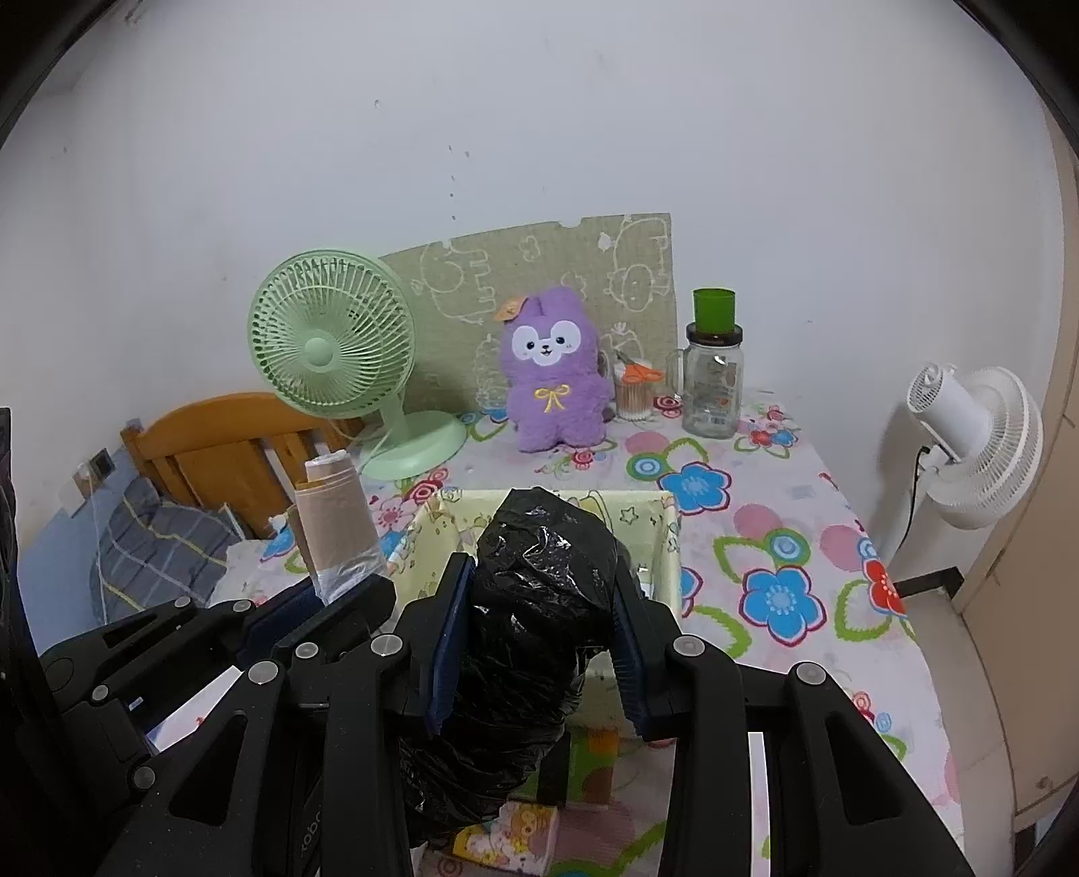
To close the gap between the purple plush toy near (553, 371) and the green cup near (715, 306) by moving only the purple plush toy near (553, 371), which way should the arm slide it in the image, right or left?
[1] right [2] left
[1]
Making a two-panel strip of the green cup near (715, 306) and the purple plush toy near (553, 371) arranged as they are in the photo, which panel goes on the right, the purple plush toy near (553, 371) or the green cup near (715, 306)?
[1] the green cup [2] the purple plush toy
[1]
